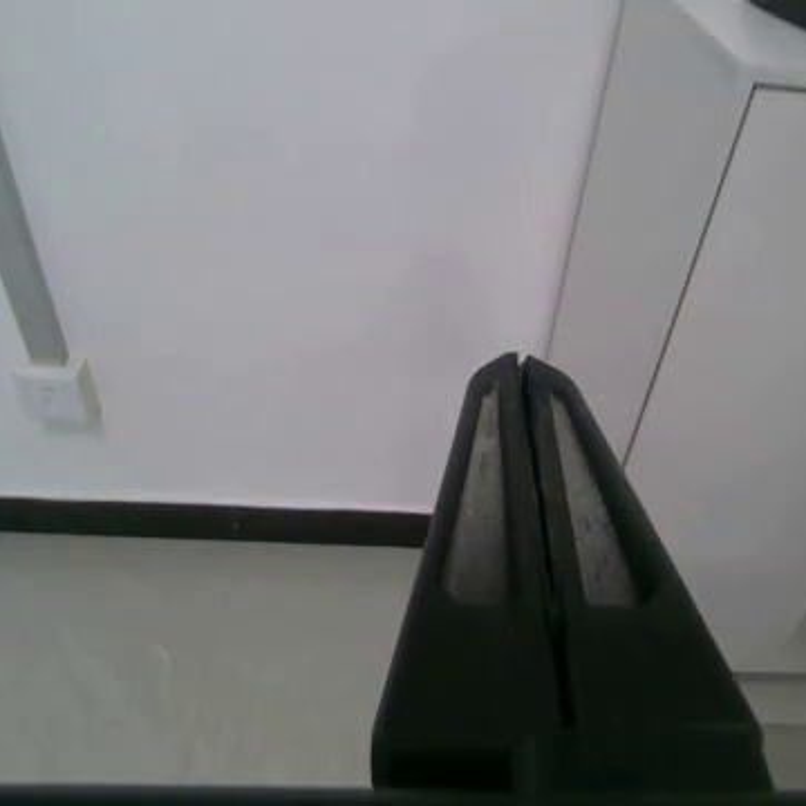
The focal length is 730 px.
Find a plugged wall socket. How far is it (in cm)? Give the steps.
Location: (52, 388)
Edges: (21, 402), (92, 388)
Size in the image = √((92 - 21)² + (402 - 388)²) = 72 px
True size ≈ 8.6 cm
Distance from the camera = focal length · true size / size in the image = 730 · 8.6 / 72 = 87.2 cm
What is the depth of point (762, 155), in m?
0.456
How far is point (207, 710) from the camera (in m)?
0.919
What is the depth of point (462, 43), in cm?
69.6
